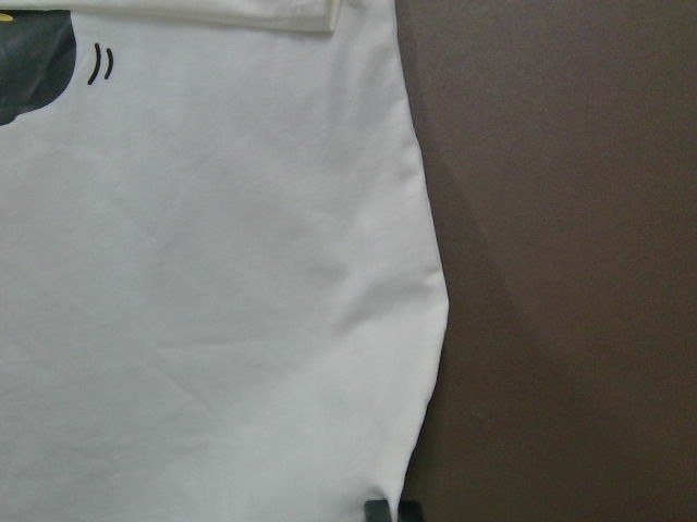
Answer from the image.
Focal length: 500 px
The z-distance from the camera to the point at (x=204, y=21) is 9.7in.
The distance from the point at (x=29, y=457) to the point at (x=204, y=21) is 8.9in.
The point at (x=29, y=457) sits 9.4in from the camera.
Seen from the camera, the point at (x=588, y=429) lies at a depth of 8.3in.
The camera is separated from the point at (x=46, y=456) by 9.3in.
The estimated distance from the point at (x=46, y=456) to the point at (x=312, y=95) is 8.3in.
